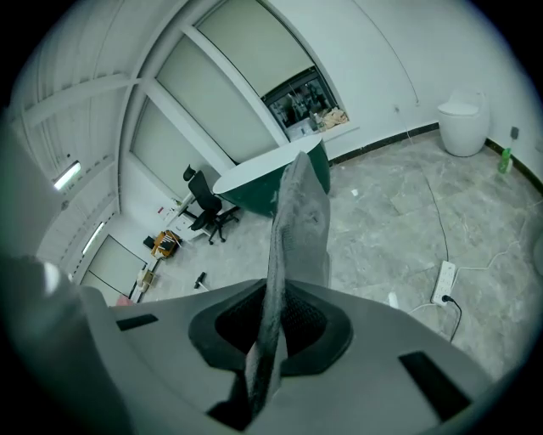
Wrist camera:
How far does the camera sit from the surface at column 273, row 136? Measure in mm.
That's 1386 millimeters.
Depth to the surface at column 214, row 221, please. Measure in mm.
I'd estimate 2059 millimeters.
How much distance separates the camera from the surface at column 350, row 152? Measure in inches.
I'd estimate 51.1 inches.
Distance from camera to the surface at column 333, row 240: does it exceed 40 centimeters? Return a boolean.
true
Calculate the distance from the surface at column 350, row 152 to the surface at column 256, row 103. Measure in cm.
About 122.5 centimeters apart.
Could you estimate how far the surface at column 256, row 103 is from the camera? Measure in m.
About 1.139 meters.
